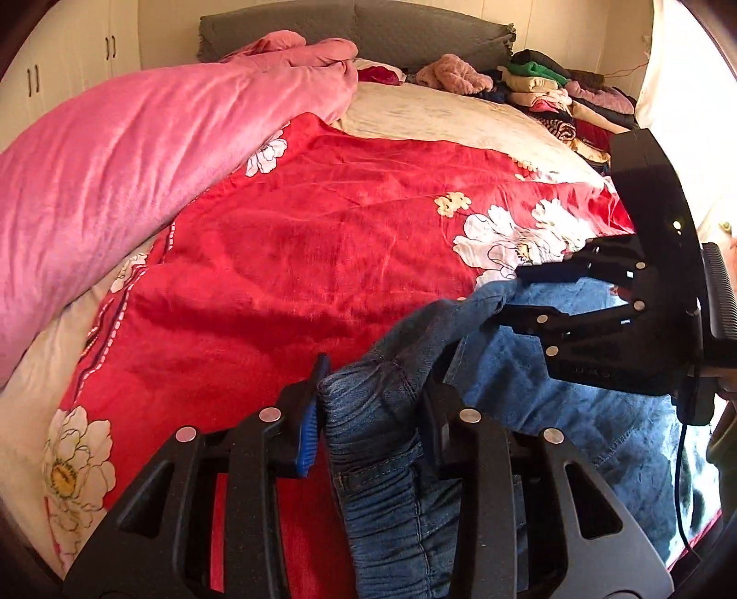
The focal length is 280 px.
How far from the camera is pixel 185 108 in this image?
247mm

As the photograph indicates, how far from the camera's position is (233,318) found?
19.1 cm

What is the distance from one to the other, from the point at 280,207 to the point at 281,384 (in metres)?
0.18

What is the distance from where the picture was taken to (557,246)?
269 mm

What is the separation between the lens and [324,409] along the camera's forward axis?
0.09m

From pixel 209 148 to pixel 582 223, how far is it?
0.54 m

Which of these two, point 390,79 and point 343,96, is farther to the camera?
point 390,79

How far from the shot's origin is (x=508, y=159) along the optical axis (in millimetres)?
401

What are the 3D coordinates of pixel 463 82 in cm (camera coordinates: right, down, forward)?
(51.0, -113.6, 114.8)

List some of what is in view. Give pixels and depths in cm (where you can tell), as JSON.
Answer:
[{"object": "plush red floral blanket", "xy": [323, 221], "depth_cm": 23.8}, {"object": "jeans", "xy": [396, 442], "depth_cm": 9.7}, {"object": "rolled pink duvet", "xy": [115, 151]}]

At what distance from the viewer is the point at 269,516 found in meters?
0.04

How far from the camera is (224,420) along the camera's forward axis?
0.15 m

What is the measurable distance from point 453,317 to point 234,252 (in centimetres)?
18.8

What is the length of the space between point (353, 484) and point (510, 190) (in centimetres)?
35.8

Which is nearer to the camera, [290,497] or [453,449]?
[453,449]

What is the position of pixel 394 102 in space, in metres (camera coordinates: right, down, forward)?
(0.090, -0.650, 0.805)

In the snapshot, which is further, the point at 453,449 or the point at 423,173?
the point at 423,173

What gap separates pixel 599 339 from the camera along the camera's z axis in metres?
0.10
